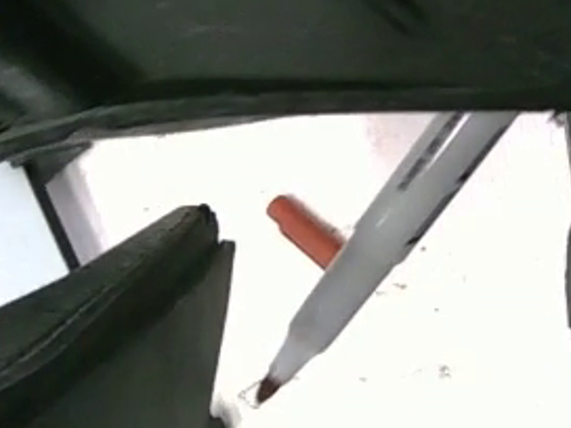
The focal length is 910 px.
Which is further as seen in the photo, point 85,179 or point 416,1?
point 85,179

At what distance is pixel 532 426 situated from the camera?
0.334 meters

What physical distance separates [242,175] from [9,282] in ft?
0.337

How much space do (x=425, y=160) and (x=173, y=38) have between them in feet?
0.136

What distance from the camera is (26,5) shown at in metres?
0.123

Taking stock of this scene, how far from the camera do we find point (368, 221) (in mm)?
143

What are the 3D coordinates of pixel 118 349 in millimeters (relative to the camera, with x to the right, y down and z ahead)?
(-17, 14, 104)

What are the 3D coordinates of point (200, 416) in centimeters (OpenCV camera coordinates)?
(-1.2, 2.9, 13.9)

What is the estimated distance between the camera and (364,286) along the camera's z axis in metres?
0.147

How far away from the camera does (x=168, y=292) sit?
120 millimetres

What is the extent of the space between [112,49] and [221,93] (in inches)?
0.62

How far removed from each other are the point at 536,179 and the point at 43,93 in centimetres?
23.7

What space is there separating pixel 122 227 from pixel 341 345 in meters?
0.116

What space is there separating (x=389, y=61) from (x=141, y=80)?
3.4cm

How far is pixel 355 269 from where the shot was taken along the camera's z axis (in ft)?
0.478

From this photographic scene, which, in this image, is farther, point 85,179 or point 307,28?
point 85,179

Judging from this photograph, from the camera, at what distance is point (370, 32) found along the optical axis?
0.119 metres

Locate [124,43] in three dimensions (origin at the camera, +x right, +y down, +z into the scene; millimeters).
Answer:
(-21, -23, 125)

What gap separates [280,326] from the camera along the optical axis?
0.384 meters

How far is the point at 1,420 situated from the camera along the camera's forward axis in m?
0.078
